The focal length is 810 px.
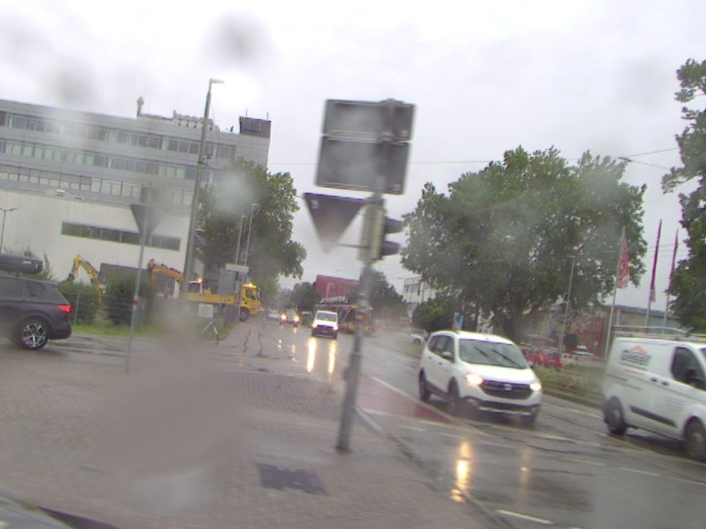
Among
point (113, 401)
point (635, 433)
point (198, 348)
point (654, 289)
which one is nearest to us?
point (113, 401)

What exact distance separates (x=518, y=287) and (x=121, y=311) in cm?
5255

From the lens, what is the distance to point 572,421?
18.3 m

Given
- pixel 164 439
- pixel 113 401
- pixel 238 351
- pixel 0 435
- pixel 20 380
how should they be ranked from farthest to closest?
pixel 238 351 → pixel 20 380 → pixel 113 401 → pixel 164 439 → pixel 0 435

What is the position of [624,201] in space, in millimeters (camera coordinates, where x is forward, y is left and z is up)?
(82741, -26369, 5775)

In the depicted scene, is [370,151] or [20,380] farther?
[20,380]

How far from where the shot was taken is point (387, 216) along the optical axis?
34.3 feet

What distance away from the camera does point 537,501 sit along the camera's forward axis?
28.4 feet

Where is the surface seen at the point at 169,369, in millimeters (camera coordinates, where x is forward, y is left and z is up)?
(18306, 4260, -2363)

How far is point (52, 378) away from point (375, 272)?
19.9 ft

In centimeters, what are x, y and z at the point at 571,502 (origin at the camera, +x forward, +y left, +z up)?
(880, -233, -248)

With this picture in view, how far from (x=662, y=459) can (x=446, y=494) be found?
663 centimetres

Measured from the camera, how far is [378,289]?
34.2 feet

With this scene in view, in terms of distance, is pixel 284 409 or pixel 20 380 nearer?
pixel 20 380

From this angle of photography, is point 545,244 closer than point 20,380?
No

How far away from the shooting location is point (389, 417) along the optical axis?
14.3 metres

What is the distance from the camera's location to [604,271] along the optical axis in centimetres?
8271

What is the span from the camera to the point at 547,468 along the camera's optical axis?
10.9 meters

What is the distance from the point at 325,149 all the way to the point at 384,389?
10996 millimetres

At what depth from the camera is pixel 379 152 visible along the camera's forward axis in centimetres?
1059

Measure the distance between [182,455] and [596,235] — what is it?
259ft

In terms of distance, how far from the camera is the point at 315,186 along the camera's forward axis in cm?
1066

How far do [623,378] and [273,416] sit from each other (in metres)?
8.00
